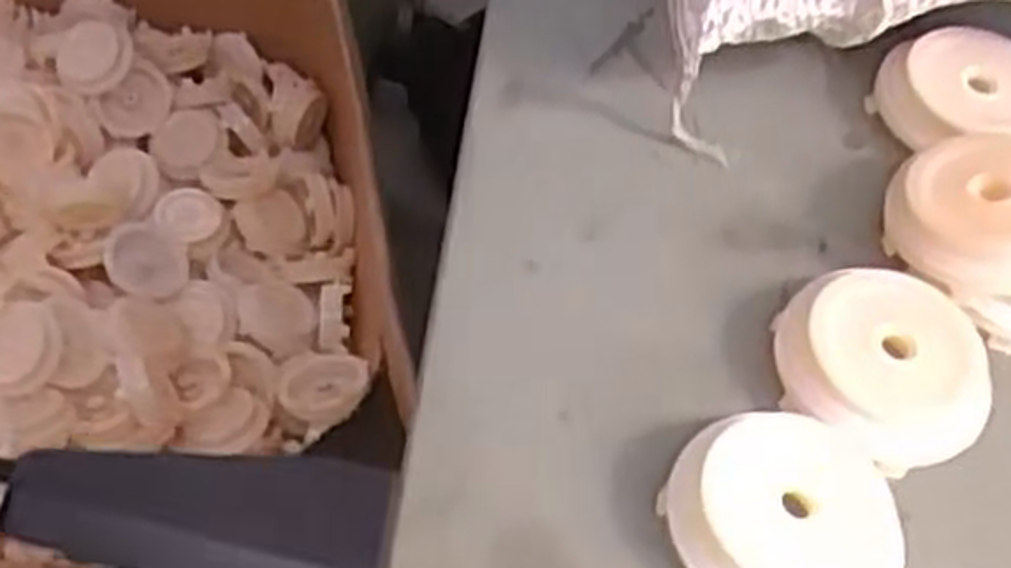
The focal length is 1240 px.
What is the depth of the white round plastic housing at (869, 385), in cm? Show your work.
Endpoints: (776, 372), (990, 372)
Actual size: about 6.0 cm
Apparent size = 990 - 776 = 214 px
Depth = focal length * actual size / apparent size = 1240 * 6.0 / 214 = 34.8 cm
